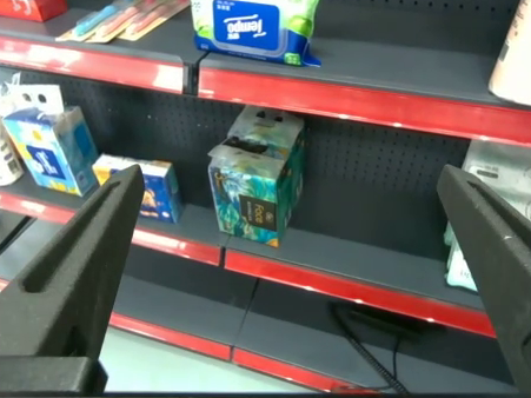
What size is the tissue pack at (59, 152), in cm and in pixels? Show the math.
True size ≈ 18.8 cm
Edges: (38, 109), (81, 195)
Apparent size = √((81 − 38)² + (195 − 109)²) = 96 px
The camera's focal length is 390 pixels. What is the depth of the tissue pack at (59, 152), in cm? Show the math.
Distance = focal length × true size ÷ apparent size = 390 × 18.8 ÷ 96 = 76.4 cm
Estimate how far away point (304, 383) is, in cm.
91.2
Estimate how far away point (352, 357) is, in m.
0.94
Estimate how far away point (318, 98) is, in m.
0.48
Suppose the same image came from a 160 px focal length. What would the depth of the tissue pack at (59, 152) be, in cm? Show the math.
Distance = focal length × true size ÷ apparent size = 160 × 18.8 ÷ 96 = 31.3 cm
